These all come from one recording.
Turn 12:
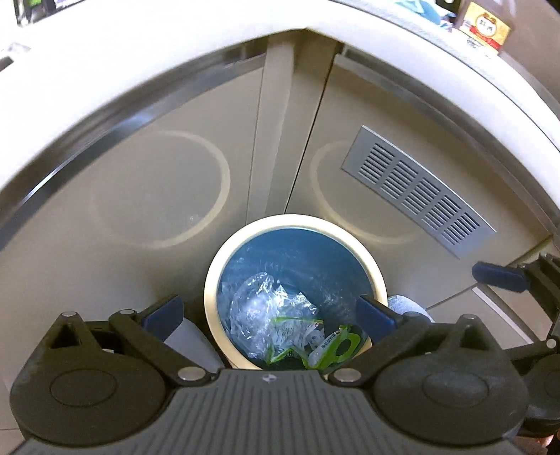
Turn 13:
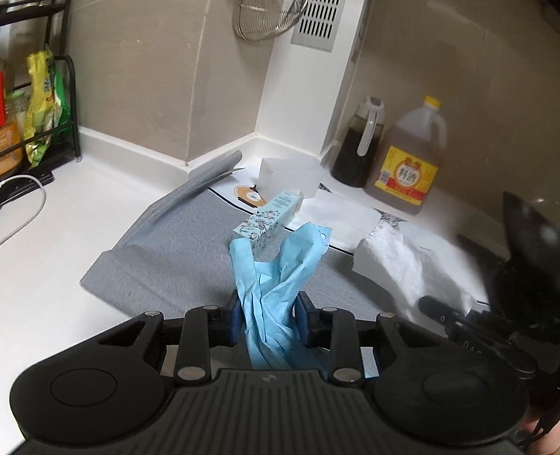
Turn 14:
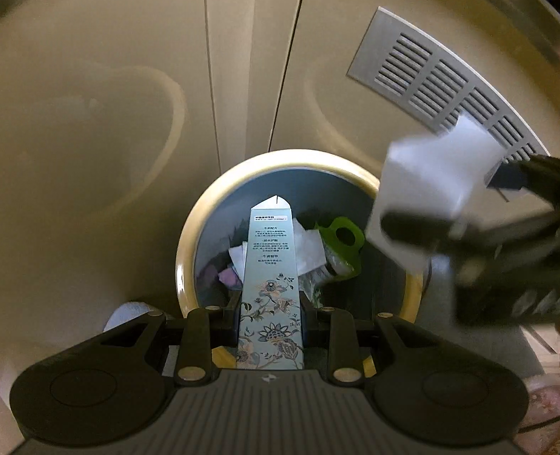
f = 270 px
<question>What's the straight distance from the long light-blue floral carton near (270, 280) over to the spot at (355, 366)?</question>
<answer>7.0 cm</answer>
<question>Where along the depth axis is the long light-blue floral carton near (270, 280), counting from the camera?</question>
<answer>12.7 cm</answer>
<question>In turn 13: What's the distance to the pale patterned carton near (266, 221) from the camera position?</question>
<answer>29.3 cm</answer>
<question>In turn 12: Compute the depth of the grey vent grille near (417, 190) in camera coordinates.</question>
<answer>30.7 cm</answer>
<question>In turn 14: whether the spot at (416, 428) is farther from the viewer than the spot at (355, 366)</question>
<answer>No</answer>
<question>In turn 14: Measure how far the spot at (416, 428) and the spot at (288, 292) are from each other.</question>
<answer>8.8 cm</answer>
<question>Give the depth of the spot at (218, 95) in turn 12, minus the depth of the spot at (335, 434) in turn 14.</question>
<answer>17.8 cm</answer>
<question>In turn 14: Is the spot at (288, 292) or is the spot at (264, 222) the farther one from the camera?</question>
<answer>The spot at (264, 222)</answer>
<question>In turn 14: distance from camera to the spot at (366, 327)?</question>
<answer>9.3 cm</answer>
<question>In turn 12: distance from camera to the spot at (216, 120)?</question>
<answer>24.0 cm</answer>
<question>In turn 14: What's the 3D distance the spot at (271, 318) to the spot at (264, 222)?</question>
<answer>7.0 cm</answer>
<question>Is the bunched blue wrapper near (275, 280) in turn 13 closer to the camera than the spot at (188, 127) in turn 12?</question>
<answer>Yes</answer>
